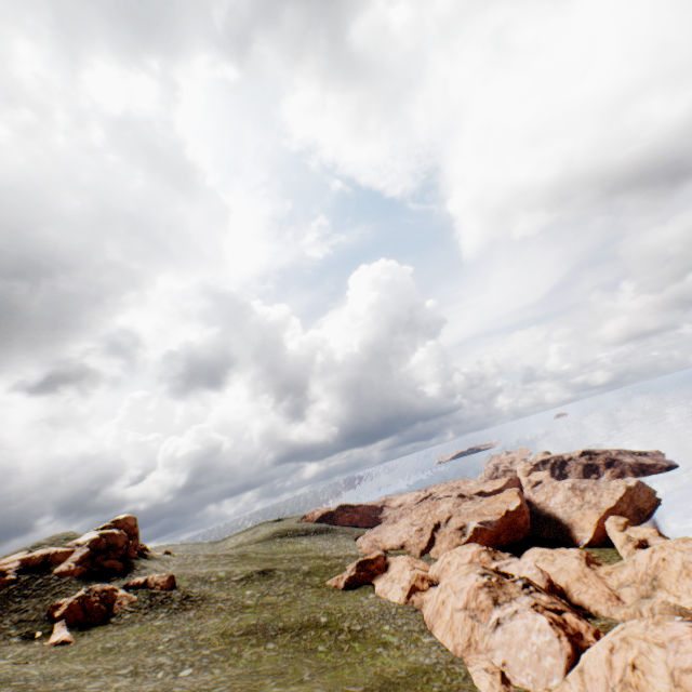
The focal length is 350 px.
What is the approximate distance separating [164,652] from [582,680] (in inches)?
1354

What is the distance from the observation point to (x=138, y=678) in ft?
88.7

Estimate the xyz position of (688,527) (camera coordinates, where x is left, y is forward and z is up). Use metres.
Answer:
(-63.55, 64.25, -33.63)

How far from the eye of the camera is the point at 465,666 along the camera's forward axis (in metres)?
29.3

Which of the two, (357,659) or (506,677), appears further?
(357,659)

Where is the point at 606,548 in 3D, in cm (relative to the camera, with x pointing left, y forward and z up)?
(-4777, 6356, -3724)

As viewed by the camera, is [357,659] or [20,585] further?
[20,585]

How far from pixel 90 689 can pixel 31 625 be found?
21225 millimetres

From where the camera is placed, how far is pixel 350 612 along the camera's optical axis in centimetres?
4069

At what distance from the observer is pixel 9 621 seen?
37156 millimetres

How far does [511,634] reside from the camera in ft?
95.2

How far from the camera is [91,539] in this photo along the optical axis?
48906 millimetres

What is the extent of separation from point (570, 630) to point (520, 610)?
3720 mm

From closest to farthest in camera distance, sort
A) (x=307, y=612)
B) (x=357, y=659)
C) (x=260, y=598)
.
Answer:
(x=357, y=659) < (x=307, y=612) < (x=260, y=598)

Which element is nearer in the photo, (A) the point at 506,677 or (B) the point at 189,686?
(B) the point at 189,686

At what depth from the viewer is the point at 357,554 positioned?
69.5 meters

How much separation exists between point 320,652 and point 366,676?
21.9 feet

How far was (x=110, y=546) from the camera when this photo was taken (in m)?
50.7

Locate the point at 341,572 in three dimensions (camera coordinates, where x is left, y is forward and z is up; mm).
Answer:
(821, 58375, -38217)

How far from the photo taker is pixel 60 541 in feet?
163

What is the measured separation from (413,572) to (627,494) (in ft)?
177

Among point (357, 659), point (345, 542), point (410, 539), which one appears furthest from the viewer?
point (345, 542)

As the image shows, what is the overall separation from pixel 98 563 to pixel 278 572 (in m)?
25.5
